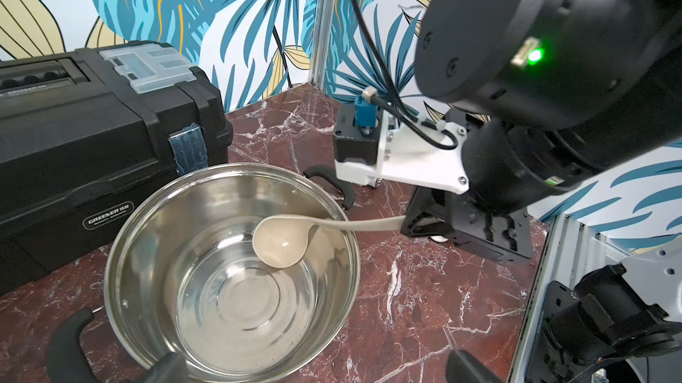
In 3D, how far are the fingertips from the spoon?
(A) 203.0cm
(B) 32.0cm
(C) 109.6cm
(D) 59.2cm
B
